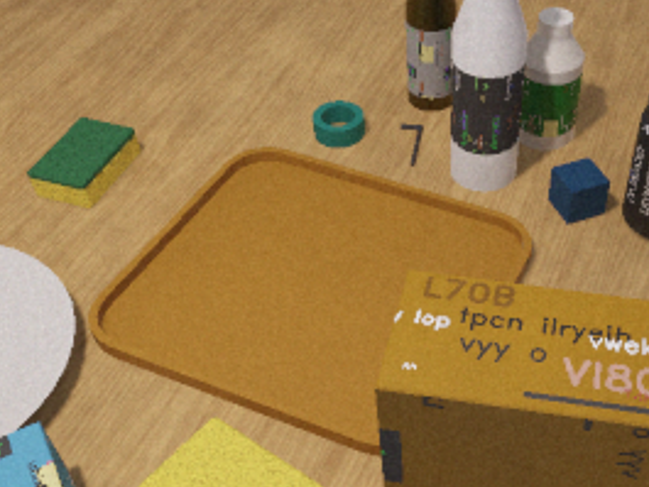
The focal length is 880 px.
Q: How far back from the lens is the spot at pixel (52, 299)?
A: 71.2 cm
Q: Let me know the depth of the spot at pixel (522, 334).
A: 29.7 cm
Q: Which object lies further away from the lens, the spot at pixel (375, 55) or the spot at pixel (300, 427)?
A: the spot at pixel (375, 55)
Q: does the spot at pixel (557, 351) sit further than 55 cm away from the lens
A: no
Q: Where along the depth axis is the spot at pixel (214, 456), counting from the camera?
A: 56.6 cm
